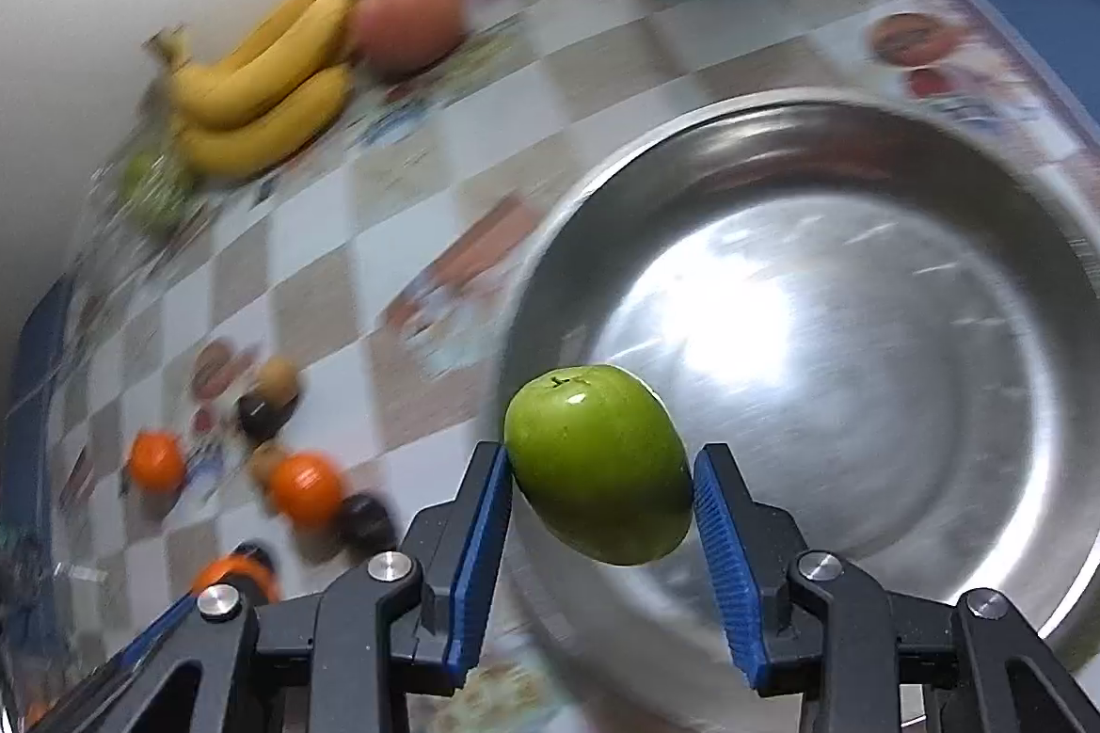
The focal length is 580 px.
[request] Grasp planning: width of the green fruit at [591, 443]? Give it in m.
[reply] Somewhere near 0.034 meters.
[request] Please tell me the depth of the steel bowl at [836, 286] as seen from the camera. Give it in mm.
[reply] That's 209 millimeters.
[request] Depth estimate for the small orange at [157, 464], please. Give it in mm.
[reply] Somewhere near 266 millimeters.
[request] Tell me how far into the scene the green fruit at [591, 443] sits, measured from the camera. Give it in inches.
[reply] It's 4.2 inches away.
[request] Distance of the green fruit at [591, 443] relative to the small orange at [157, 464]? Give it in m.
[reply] About 0.316 meters.
